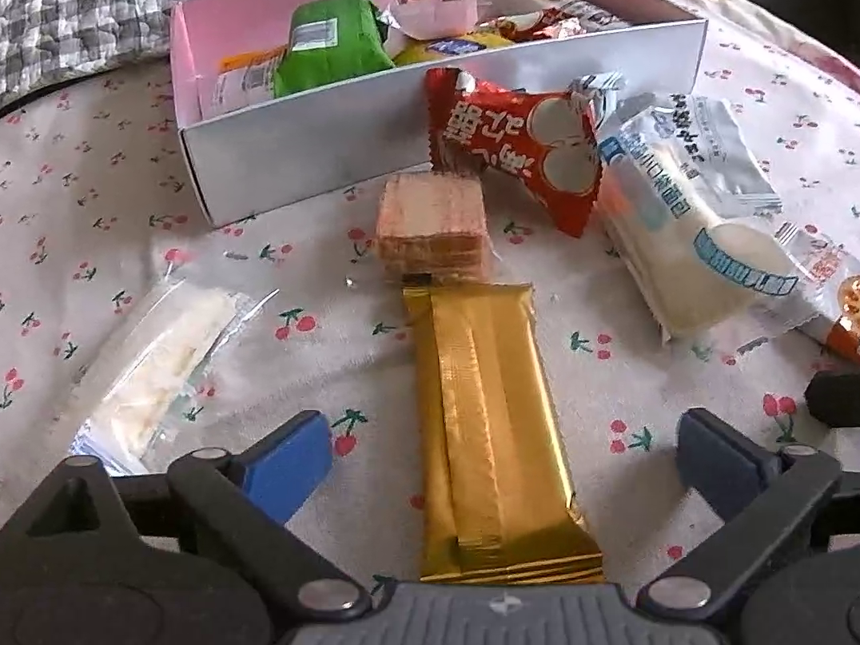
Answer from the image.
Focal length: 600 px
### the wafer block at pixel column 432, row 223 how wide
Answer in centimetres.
3.5

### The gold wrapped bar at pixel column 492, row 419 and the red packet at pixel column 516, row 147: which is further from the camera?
red packet

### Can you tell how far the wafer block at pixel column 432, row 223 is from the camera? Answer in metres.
0.185

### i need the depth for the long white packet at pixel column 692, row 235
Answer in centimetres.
18.0

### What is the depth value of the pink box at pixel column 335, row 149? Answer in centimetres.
21.8

